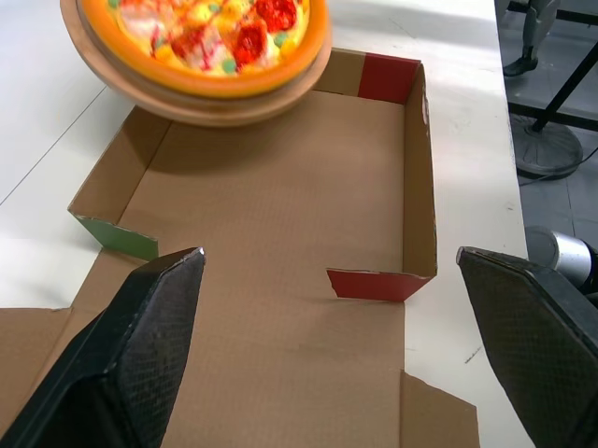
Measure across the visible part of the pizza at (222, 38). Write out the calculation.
Physical span ≈ 11.8 cm
Edges: (123, 38), (302, 38)
Span in pixels = 302 - 123 = 179 px
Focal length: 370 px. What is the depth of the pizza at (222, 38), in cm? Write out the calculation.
Distance from the camera = focal length × physical span / span in pixels = 370 × 11.8 / 179 = 24.4 cm
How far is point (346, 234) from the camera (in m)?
0.257
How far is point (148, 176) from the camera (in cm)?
27.7
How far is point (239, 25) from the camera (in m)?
0.252
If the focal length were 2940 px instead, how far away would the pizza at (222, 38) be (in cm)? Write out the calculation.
Distance from the camera = focal length × physical span / span in pixels = 2940 × 11.8 / 179 = 193.8 cm
